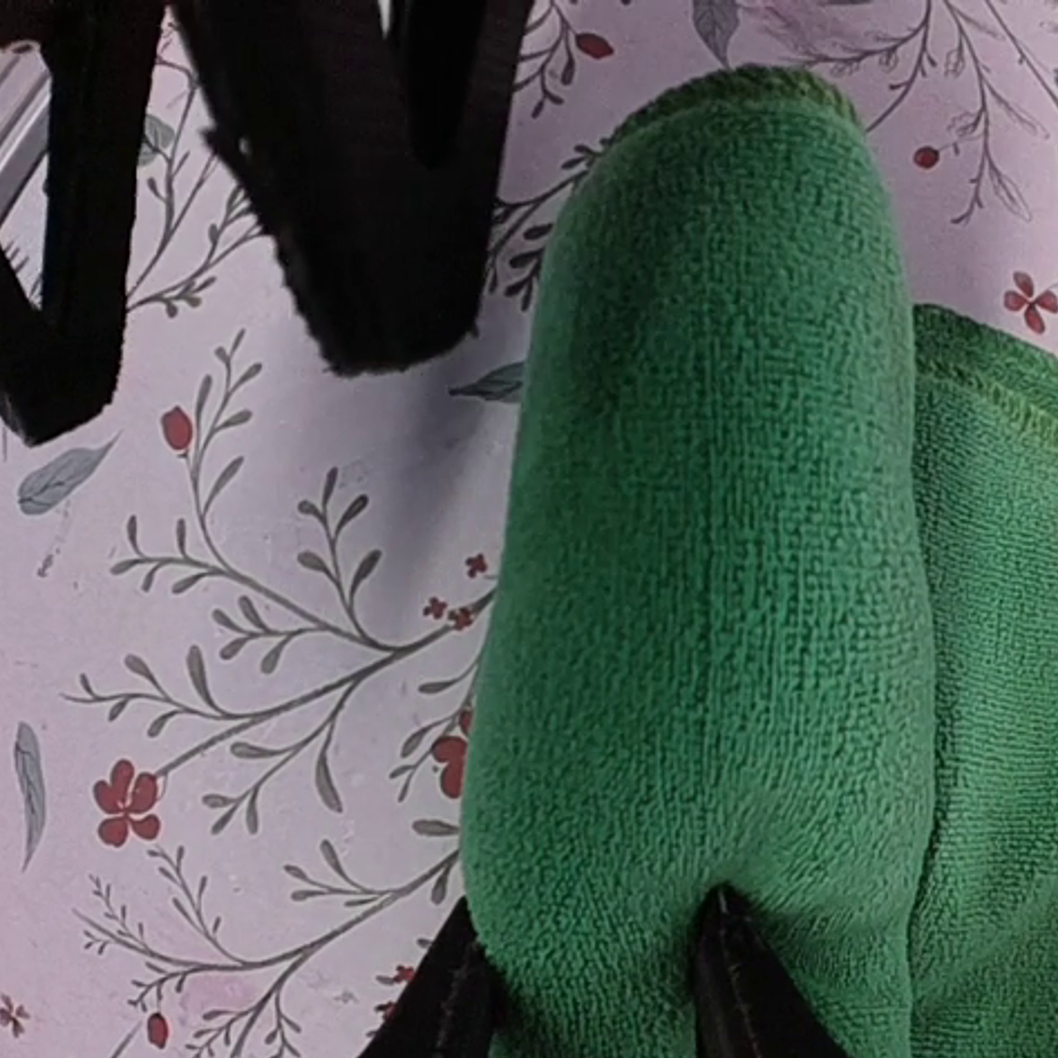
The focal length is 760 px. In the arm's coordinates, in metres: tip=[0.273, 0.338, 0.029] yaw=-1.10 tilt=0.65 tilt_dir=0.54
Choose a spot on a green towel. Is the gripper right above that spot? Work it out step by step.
Green towel: pixel (714, 692)
Where the gripper would land: (596, 921)
Error right in the picture ≈ 0.014 m
Error up in the picture ≈ 0.031 m
Picture right, in the arm's axes = (cos(yaw), sin(yaw)) = (cos(-1.10), sin(-1.10)) = (0.454, -0.891)
Picture up, in the arm's axes = (-sin(yaw), cos(yaw)) = (0.891, 0.454)
Move = error right × picture right + error up × picture up = 0.014 × (0.454, -0.891) + 0.031 × (0.891, 0.454) = (0.034, 0.002) m
Target = tip + move = (0.273, 0.338) + (0.034, 0.002) = (0.307, 0.340) m
Length of the move = √(0.034² + 0.002²) = 0.034 m
Lined up (within 0.02 m)? 0.034 ≥ 0.02, so no
